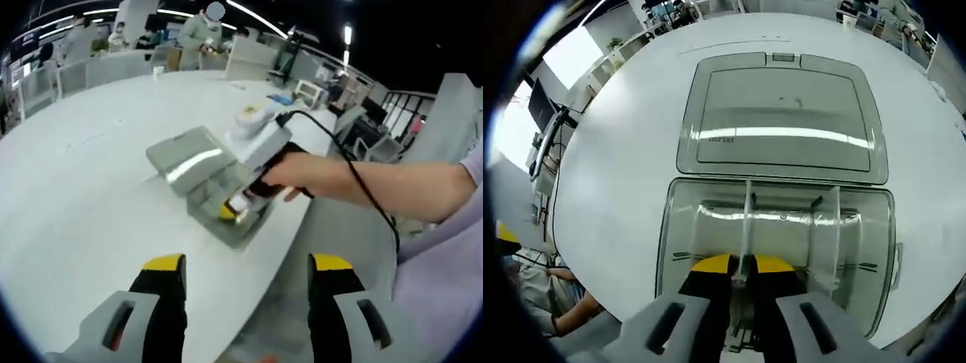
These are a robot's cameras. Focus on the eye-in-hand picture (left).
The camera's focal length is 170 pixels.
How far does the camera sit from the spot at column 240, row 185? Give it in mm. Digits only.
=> 344
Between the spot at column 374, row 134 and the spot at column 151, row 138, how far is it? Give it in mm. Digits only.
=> 2735
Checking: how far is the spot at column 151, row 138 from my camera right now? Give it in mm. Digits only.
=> 434
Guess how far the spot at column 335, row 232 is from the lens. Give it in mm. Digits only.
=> 358
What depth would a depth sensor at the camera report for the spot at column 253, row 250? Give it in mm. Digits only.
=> 291
